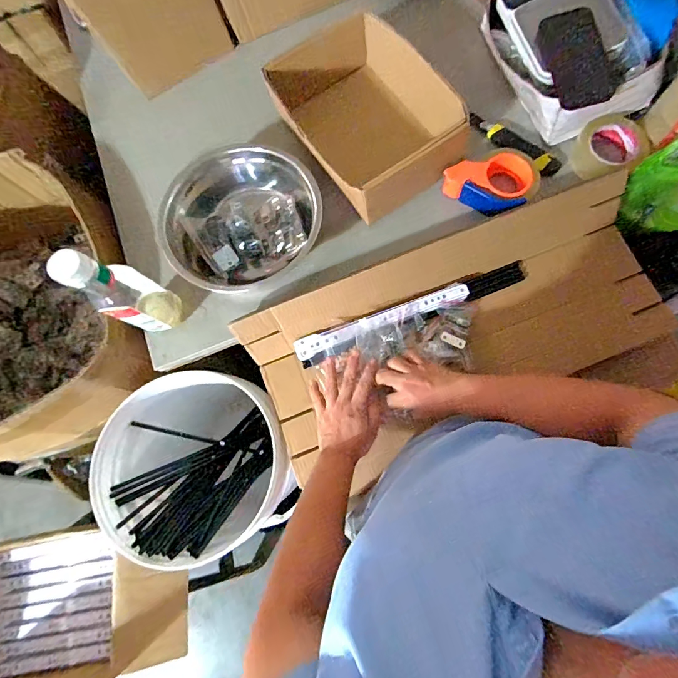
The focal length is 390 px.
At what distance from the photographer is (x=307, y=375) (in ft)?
2.21

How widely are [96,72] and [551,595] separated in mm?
1040

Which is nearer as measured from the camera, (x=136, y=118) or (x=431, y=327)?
(x=431, y=327)

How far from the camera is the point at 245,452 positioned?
0.86 m

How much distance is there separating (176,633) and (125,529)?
263 mm

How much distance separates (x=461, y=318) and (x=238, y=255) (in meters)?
0.39

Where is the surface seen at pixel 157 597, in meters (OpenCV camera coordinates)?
(-0.327, 0.476, 0.794)

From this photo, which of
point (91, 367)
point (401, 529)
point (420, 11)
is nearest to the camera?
point (401, 529)

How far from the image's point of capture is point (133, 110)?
2.541 ft

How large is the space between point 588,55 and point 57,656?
140.2cm

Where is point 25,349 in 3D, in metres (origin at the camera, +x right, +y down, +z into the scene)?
(-0.661, 0.018, 0.926)

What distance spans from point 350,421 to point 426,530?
0.29 metres

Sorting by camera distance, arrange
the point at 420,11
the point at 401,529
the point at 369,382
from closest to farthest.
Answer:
the point at 401,529, the point at 369,382, the point at 420,11

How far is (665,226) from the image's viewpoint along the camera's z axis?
0.74 metres

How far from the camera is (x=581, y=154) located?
0.63m

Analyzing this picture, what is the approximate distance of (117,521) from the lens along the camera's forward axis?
2.251 ft

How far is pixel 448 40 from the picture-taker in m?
0.72

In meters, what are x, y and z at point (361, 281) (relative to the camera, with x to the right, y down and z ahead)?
(0.043, -0.098, 0.654)

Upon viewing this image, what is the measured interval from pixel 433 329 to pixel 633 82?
20.97 inches

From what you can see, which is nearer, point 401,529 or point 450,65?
point 401,529

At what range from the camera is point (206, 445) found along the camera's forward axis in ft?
2.74

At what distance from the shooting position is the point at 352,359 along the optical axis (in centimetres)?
59.9

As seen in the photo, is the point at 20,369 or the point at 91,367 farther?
the point at 20,369
